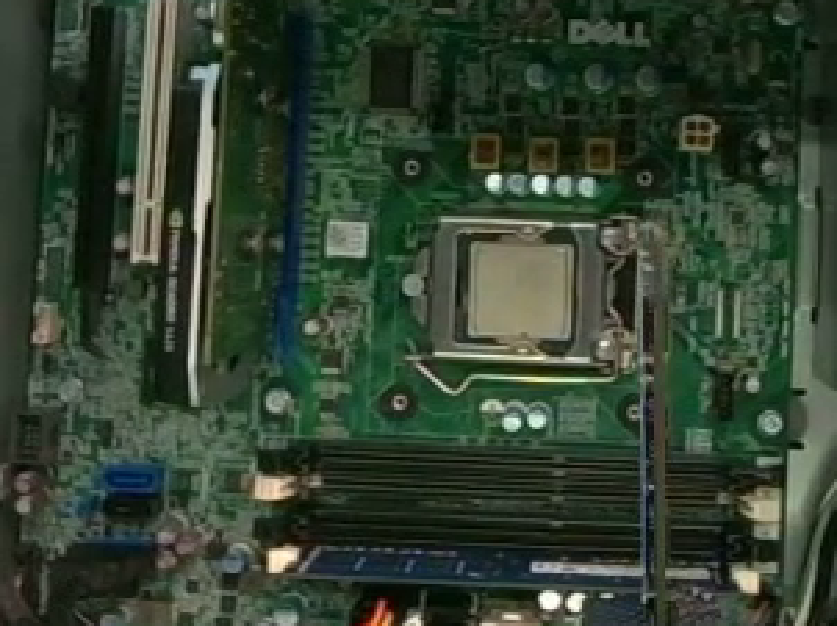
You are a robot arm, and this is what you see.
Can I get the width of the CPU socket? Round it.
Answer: About 6 centimetres
